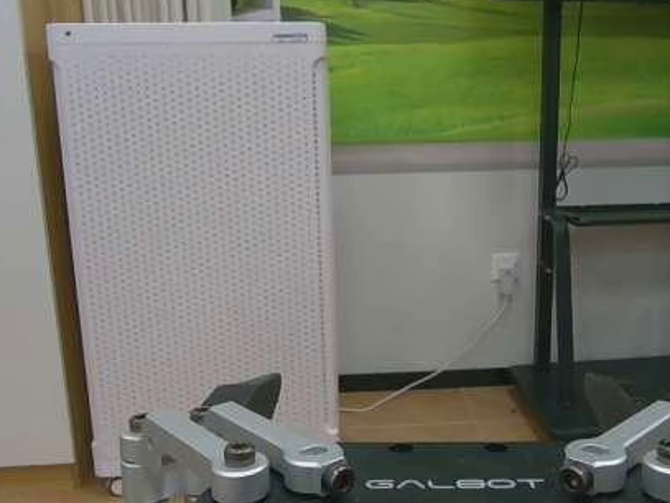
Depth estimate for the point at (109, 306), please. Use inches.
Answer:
56.6in
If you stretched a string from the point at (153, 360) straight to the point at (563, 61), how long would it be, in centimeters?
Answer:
135.3cm
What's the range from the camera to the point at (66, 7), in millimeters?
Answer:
1540mm
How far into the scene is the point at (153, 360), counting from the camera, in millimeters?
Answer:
1467mm
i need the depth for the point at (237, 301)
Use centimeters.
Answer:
143.2cm
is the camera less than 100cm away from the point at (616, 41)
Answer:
no
